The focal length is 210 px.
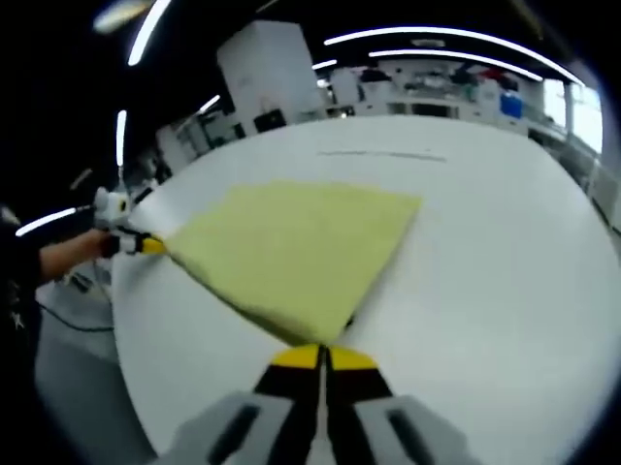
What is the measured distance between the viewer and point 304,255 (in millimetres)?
190

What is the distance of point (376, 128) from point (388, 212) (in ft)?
1.734

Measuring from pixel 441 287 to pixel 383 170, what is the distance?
23.5 centimetres

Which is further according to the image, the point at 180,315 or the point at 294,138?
the point at 294,138

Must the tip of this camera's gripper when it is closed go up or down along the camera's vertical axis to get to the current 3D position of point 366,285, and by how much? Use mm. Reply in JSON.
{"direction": "up", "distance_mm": 31}

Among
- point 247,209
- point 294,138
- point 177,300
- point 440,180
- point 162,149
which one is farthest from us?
point 162,149

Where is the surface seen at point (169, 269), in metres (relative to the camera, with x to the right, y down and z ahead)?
(-0.233, 0.027, 0.254)

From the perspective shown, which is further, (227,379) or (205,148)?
(205,148)

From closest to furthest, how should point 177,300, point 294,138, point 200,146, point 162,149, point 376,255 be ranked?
point 376,255, point 177,300, point 294,138, point 162,149, point 200,146

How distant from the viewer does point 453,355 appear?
9.9 centimetres

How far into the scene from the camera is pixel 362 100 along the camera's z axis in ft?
5.997

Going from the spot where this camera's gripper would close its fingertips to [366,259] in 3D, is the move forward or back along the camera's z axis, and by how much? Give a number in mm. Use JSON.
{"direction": "forward", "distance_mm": 43}

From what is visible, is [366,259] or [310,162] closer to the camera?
[366,259]

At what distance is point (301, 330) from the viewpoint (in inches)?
5.21

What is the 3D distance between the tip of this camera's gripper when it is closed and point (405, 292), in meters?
0.062

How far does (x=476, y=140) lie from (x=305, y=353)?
633 millimetres

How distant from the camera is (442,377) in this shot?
0.091 metres

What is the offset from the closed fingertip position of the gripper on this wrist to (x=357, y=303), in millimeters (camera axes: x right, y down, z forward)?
(15, -19, 12)

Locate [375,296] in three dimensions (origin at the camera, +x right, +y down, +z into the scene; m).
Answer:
(0.042, 0.034, 0.149)

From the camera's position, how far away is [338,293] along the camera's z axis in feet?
0.481

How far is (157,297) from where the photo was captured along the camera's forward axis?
0.213m

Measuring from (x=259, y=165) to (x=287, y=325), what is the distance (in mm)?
517

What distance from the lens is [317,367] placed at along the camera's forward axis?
0.090 meters

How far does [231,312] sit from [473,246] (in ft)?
0.777

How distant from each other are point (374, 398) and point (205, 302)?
188mm

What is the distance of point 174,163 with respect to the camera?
165.20 inches

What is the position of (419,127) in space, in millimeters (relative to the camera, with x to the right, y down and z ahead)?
(328, -411, 519)
